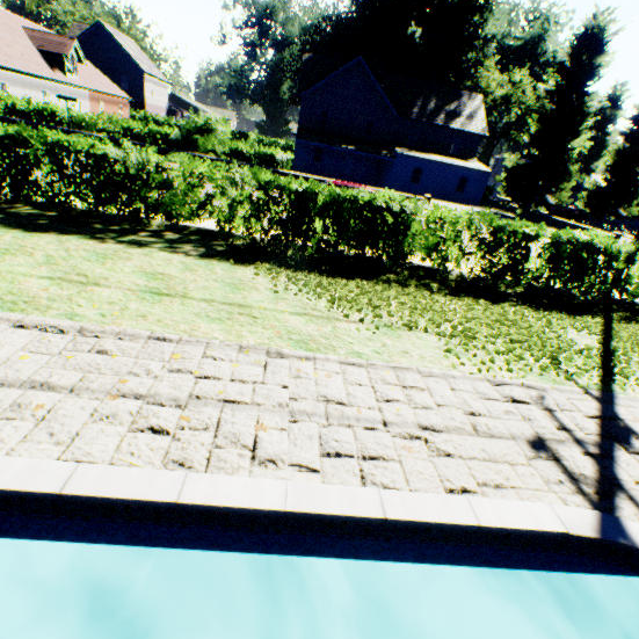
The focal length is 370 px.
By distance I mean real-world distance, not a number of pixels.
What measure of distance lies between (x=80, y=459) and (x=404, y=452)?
9.73 feet

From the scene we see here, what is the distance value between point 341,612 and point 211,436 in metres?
2.27

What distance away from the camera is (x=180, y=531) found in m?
2.97

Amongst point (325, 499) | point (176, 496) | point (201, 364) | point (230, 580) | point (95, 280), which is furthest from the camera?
point (95, 280)

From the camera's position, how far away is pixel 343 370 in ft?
16.5

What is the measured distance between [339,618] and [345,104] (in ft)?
148

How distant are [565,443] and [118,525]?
487 cm

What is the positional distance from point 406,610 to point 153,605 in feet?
8.29

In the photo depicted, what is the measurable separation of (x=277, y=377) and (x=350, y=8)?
72.4 meters

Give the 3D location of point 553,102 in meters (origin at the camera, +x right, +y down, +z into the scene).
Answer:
(19.94, -18.36, 32.96)

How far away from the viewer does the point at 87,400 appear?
11.8 feet

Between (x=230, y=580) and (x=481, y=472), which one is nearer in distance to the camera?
(x=230, y=580)

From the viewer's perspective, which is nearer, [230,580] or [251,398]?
[230,580]

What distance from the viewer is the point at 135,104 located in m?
52.2

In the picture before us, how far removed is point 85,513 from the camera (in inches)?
111

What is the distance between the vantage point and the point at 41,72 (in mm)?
30687

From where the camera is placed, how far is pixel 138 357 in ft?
14.5

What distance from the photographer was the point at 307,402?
13.9 feet

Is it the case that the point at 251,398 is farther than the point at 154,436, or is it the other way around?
the point at 251,398

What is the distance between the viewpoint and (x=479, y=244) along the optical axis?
10078mm

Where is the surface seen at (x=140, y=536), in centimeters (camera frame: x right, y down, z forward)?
(-148, 180, 296)

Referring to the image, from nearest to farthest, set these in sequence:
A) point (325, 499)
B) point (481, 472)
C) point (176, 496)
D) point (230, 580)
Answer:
point (176, 496)
point (325, 499)
point (230, 580)
point (481, 472)

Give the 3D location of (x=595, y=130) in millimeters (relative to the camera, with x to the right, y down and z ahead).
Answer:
(48940, -33317, 68459)
